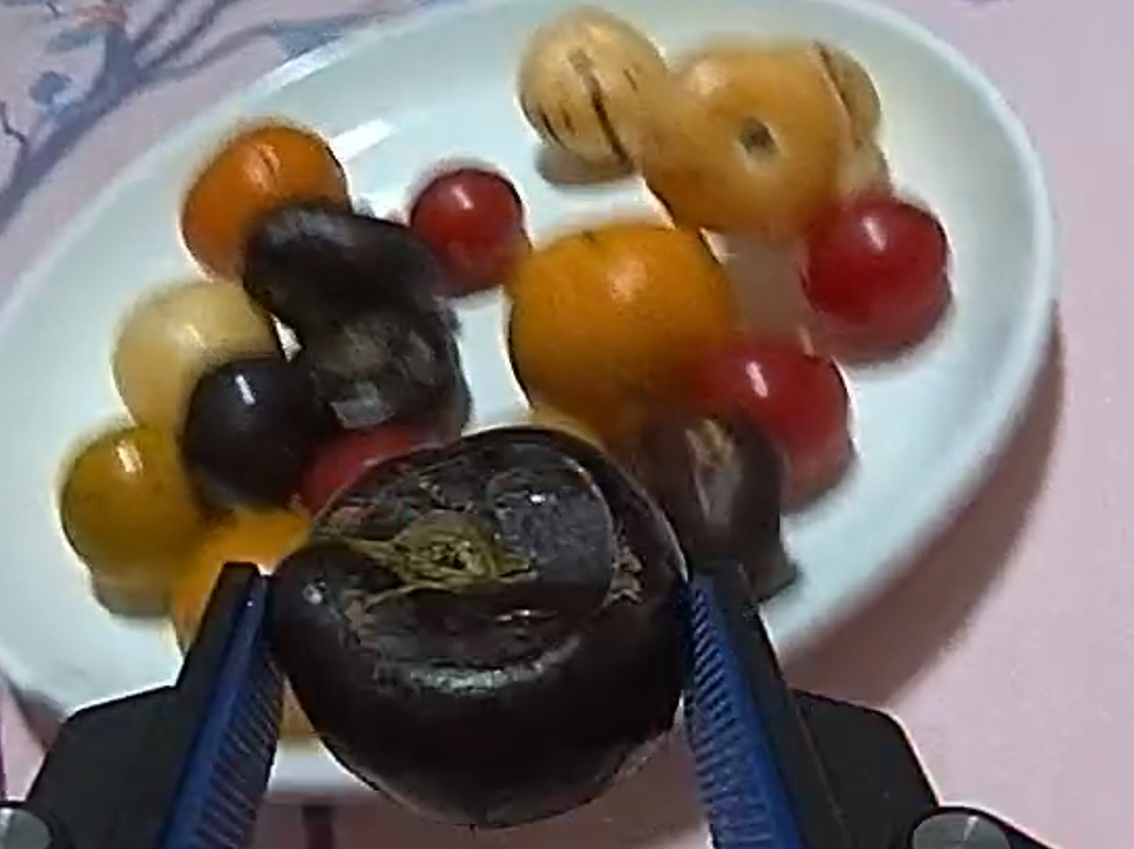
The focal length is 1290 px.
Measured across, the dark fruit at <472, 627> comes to 3.8 centimeters.
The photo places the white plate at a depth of 38.6 centimeters.
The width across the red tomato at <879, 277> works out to 3.0 centimeters.
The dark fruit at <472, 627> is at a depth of 11.1 centimeters.
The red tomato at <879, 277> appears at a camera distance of 24.9 centimeters.
